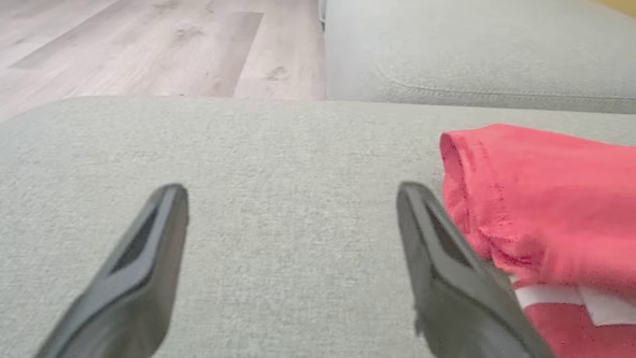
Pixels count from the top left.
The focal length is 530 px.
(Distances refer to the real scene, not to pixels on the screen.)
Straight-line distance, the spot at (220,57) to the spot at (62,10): 101.2 cm.
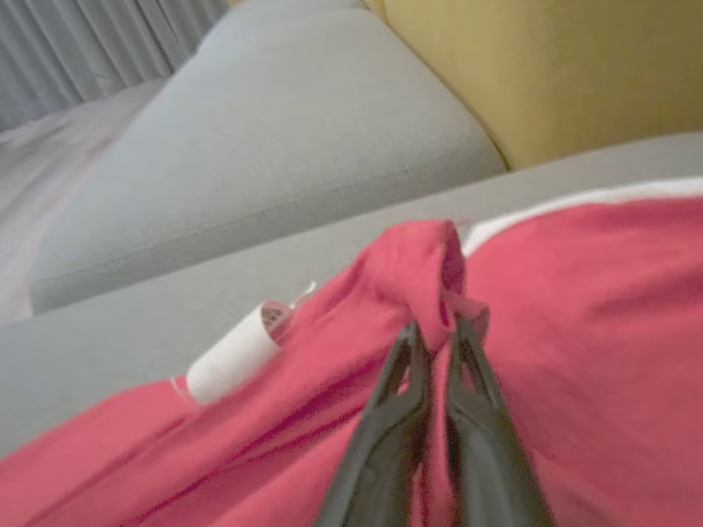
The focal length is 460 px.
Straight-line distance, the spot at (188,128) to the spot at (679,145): 61.0 cm.
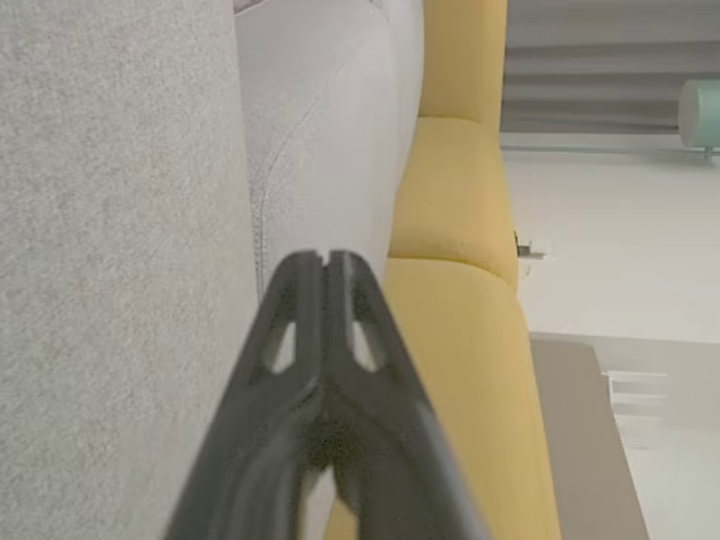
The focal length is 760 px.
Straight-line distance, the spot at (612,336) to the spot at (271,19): 136.0 cm.
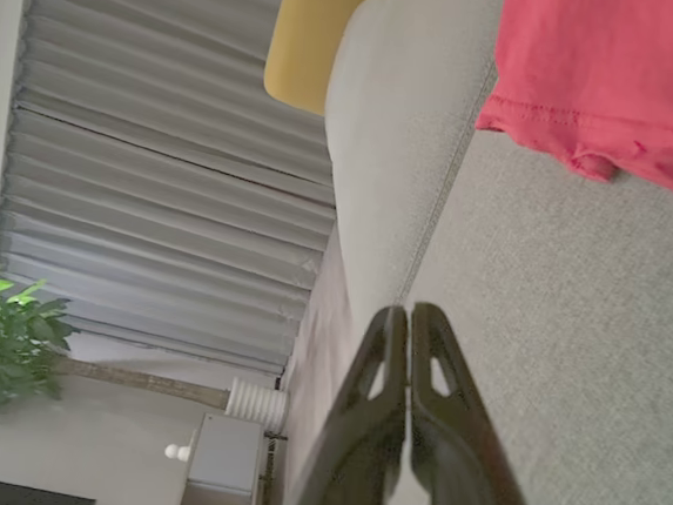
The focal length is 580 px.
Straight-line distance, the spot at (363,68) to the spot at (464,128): 87.2 cm.
